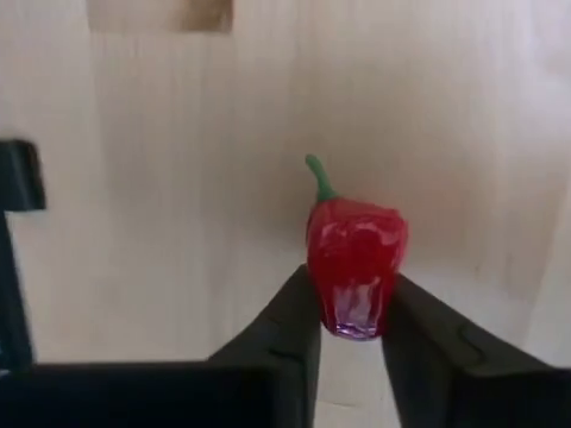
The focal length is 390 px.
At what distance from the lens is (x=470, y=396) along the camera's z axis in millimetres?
53

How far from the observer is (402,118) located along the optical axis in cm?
10.0

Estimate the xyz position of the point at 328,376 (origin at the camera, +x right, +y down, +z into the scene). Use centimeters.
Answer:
(1.5, 5.5, 12.9)

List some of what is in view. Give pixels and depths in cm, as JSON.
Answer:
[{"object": "small red pepper", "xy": [352, 257], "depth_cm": 8.5}, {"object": "green stem", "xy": [318, 176], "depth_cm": 10.8}]

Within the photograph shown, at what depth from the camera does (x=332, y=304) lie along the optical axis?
88mm

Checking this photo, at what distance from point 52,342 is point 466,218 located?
16.2 centimetres

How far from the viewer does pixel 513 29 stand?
87 millimetres

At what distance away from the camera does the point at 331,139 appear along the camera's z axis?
0.350ft

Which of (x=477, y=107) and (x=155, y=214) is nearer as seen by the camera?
(x=477, y=107)

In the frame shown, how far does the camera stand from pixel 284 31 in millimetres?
102

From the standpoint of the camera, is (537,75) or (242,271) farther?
(242,271)

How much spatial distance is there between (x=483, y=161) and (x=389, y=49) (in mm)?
38

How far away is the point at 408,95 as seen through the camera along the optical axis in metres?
0.098

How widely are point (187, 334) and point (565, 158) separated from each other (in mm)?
130

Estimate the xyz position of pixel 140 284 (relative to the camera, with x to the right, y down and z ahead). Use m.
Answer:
(-0.050, 0.025, 0.140)

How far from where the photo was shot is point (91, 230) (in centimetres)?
13.9

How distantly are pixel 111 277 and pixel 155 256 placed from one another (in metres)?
0.021

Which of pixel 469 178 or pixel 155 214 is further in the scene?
pixel 155 214
